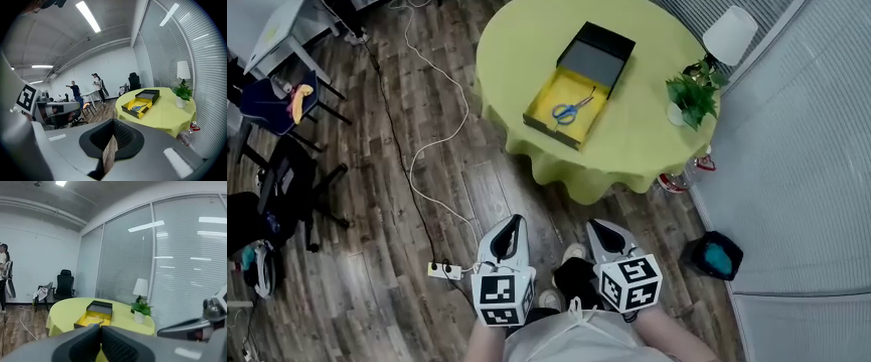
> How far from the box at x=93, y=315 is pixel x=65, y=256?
244 centimeters
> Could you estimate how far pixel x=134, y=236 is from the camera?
I'd estimate 134 centimeters.
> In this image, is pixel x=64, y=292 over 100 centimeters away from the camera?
yes
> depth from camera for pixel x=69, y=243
Close to 252 centimeters.
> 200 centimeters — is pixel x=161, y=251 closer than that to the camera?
yes
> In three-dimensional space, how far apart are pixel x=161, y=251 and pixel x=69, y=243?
259 centimeters
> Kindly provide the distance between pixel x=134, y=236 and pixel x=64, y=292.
I get 229 centimeters.
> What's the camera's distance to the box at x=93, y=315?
I'd say 59 centimeters.
